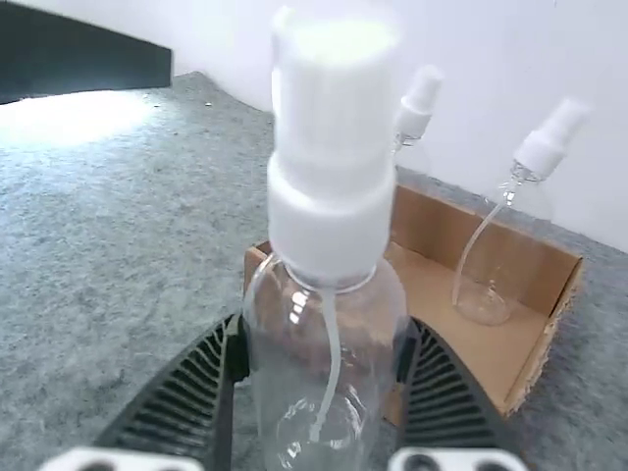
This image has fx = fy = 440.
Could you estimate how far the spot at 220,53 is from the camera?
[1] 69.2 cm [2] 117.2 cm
1
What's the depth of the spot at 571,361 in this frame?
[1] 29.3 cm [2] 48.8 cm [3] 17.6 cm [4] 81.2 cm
1
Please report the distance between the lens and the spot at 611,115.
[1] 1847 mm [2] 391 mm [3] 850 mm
2
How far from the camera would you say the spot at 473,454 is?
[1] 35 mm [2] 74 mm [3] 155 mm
2
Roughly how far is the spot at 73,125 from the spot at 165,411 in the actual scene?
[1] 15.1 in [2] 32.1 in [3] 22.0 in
3
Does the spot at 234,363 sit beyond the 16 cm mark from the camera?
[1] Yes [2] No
2
